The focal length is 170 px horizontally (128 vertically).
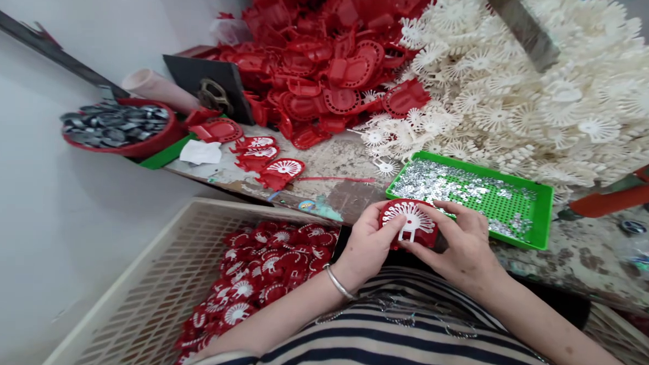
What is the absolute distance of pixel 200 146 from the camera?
492mm

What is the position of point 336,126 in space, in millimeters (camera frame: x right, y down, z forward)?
(31, -176, 422)

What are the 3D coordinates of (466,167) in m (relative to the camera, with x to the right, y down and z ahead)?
(0.279, -0.039, 0.291)

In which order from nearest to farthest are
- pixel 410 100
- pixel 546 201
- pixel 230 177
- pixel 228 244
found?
1. pixel 546 201
2. pixel 410 100
3. pixel 230 177
4. pixel 228 244

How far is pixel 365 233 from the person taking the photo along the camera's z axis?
0.697 feet

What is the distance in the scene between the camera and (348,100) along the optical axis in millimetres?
391

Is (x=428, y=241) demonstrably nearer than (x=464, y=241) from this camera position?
No

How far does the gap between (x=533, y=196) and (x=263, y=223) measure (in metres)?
1.044

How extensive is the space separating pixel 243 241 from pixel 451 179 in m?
0.975

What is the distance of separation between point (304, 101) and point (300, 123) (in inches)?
3.36

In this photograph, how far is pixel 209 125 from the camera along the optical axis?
1.728 ft

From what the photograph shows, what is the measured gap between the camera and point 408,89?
333 mm

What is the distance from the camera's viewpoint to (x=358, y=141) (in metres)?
0.426

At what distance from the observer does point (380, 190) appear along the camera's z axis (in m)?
0.333

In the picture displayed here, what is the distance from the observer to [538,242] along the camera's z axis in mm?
195

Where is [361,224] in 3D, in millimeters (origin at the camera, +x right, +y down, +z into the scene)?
(49, 73, 222)

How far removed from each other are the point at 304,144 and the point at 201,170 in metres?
0.255

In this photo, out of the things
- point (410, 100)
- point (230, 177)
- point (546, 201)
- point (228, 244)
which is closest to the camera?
point (546, 201)

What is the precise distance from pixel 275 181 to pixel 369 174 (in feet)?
0.661

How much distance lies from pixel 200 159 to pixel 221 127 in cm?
12.9

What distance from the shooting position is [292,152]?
0.457m

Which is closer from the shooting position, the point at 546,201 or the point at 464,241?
the point at 464,241

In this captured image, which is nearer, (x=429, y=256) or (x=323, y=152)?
(x=429, y=256)
